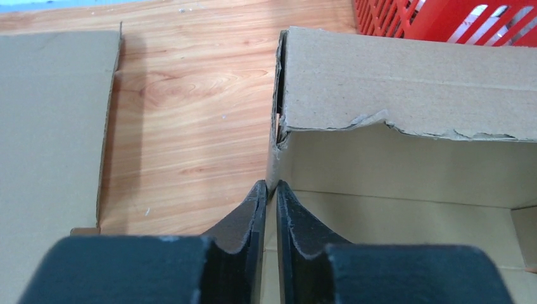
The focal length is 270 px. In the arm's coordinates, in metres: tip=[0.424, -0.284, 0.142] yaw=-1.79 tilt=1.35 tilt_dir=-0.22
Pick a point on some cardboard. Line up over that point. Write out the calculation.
Cardboard: pixel (58, 66)
Spot straight below the gripper: (270, 186)
Error right in the image ≈ -0.250 m
Error up in the image ≈ 0.183 m
Image right, in the arm's axes = (cos(yaw), sin(yaw)) = (cos(-1.79), sin(-1.79)) = (-0.217, -0.976)
Image up, in the arm's axes = (-sin(yaw), cos(yaw)) = (0.976, -0.217)
Move = error right · image right + error up · image up = -0.250 · (-0.217, -0.976) + 0.183 · (0.976, -0.217) = (0.233, 0.204) m
Goal = tip + move = (0.424, -0.284) + (0.233, 0.204) = (0.657, -0.080) m
Distance to move = √(0.233² + 0.204²) = 0.310 m
Lined up already (within 0.02 m)? 0.310 ≥ 0.02, so no
